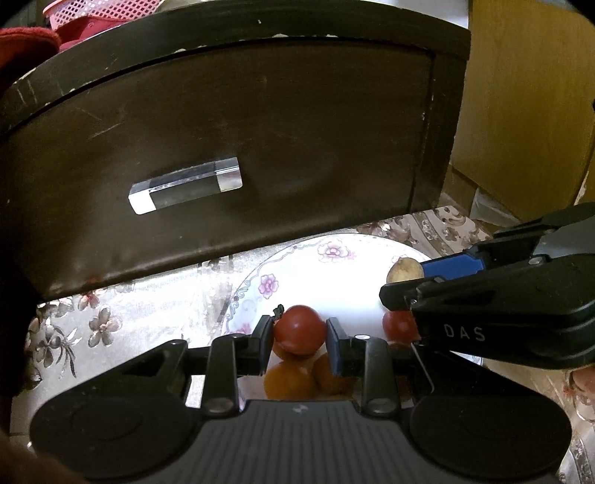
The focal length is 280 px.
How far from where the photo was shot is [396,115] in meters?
0.212

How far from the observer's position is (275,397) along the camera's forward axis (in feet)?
0.480

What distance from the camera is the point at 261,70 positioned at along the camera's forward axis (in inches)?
6.30

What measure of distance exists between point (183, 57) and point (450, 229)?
30.6 centimetres

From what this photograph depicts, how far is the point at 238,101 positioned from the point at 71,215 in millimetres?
172

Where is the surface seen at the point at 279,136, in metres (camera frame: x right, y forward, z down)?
(-0.015, 0.200, -0.095)

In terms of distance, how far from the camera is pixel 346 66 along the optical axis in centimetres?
17.3

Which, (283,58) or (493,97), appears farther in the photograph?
(493,97)

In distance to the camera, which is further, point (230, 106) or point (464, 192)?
point (464, 192)

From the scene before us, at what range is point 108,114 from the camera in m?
0.141

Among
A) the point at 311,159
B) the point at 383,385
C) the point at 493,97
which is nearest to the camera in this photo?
the point at 383,385

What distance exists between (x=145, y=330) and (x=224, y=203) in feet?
0.431

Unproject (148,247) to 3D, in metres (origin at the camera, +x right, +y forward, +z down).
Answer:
(-0.140, 0.229, -0.010)

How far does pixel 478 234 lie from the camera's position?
0.897ft

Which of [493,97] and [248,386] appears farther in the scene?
[493,97]

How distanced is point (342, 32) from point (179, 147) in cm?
14.9

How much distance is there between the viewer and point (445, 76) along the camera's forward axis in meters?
0.190

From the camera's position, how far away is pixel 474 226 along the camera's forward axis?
0.932 ft

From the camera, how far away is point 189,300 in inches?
9.07

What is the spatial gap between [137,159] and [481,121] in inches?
32.00

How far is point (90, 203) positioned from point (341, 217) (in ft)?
0.777

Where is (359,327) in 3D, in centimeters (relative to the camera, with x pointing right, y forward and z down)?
(4.6, 20.2, 5.3)

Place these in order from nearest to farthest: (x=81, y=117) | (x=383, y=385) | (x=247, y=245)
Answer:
(x=383, y=385) < (x=81, y=117) < (x=247, y=245)
